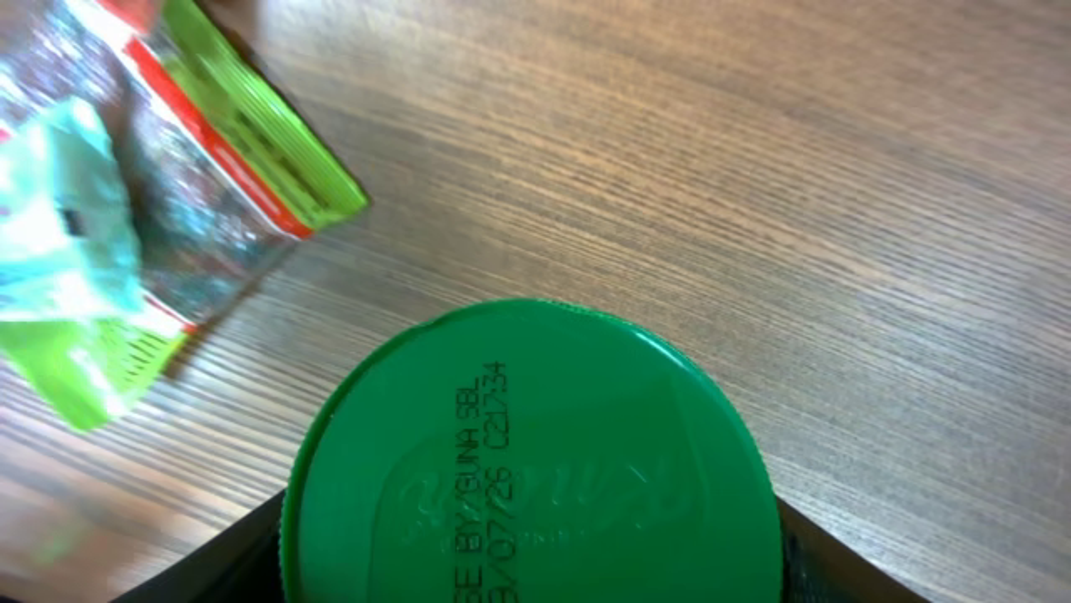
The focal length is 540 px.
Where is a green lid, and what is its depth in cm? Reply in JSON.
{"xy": [529, 469], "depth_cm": 6.9}
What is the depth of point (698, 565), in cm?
6.7
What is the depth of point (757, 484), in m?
0.070
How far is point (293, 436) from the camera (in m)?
0.274
